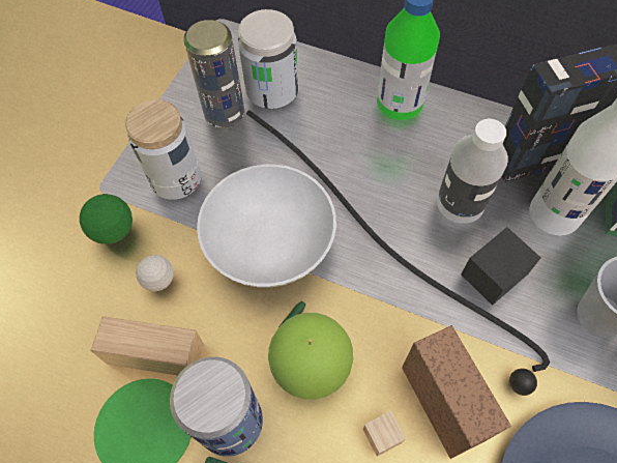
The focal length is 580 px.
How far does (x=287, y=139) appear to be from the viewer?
727 mm

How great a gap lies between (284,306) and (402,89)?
0.974 ft

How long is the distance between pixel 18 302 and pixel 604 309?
2.006 feet

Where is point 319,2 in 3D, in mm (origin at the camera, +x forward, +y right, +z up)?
(1074, 20, 424)

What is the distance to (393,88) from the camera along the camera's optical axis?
701 mm

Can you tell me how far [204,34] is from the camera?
63.7 centimetres

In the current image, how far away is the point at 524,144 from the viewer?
2.070 ft

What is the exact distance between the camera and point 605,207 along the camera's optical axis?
68.0cm

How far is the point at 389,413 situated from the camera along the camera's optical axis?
54.6 cm

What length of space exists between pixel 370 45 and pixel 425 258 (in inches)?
23.48

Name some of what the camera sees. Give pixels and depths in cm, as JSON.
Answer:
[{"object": "jar", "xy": [268, 58], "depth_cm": 67.8}]

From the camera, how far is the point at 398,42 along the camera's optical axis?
0.644 m

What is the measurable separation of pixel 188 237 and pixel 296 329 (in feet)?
0.664

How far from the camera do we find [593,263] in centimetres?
64.6

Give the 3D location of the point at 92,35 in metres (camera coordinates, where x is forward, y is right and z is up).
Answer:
(0.828, -0.307, 0.279)
